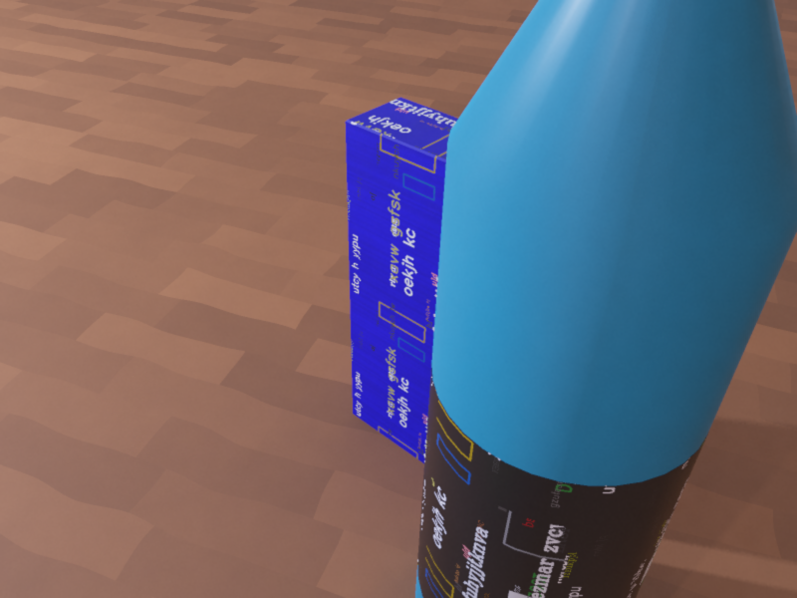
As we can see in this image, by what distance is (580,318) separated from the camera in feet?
0.519

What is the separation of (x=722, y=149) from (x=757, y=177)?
0.011 metres

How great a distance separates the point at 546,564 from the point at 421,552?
0.238 feet

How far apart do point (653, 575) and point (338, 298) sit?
0.270 meters

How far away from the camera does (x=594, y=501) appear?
0.195 m

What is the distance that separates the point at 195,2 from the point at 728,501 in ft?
3.334

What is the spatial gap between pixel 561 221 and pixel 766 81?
0.050 meters

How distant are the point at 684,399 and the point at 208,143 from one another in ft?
1.997

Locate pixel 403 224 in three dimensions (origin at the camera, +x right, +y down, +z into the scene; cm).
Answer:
(0.2, -3.3, 30.8)

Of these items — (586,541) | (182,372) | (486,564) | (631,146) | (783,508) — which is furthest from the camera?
(182,372)

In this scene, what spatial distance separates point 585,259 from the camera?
14.9cm

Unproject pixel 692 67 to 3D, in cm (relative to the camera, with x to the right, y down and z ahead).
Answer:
(5.7, -4.5, 13.7)

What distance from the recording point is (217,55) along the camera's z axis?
89.1cm

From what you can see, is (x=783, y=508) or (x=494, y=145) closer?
(x=494, y=145)

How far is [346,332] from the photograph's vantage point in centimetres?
47.5

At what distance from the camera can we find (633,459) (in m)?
0.185

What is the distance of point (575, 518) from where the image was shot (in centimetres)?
20.0

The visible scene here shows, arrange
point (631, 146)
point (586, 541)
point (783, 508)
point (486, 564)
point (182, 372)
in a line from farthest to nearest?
point (182, 372) > point (783, 508) > point (486, 564) > point (586, 541) > point (631, 146)

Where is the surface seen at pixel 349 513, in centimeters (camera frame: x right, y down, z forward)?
(-2.5, 11.1, 36.3)

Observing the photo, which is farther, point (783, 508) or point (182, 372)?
point (182, 372)

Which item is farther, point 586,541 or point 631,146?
point 586,541

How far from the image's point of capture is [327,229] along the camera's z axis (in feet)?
1.888

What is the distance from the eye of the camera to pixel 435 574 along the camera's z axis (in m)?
0.261
